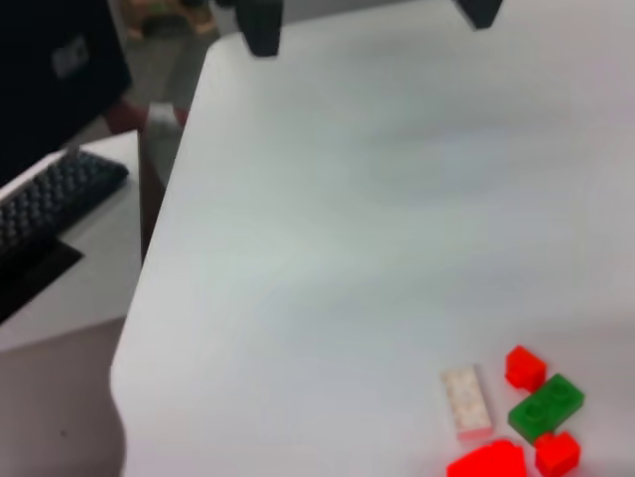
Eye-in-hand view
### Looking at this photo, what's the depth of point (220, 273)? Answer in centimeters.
~37.6 cm.

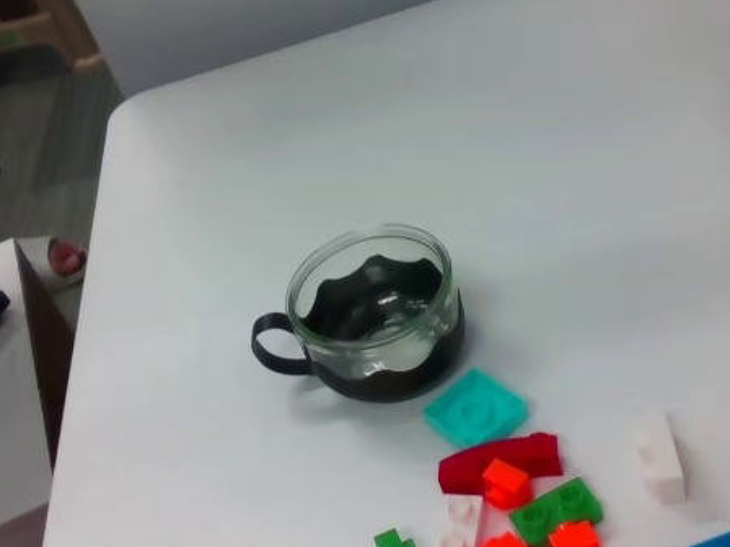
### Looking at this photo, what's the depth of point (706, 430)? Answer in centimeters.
~38.3 cm.

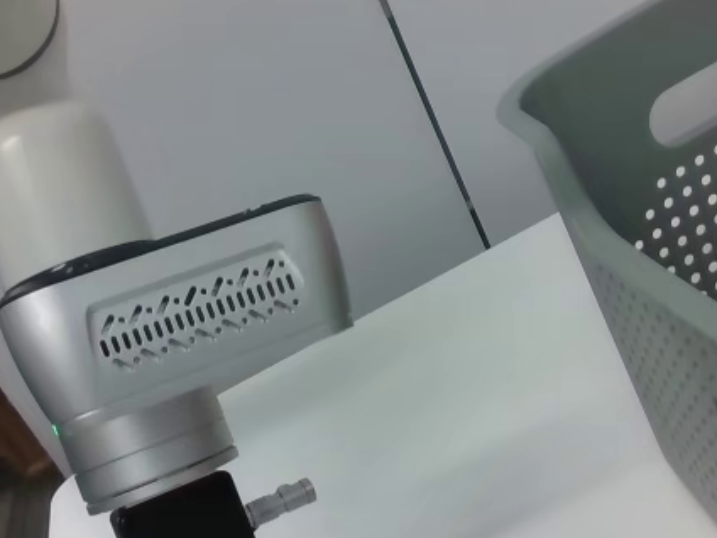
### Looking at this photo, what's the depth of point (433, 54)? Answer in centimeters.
~75.9 cm.

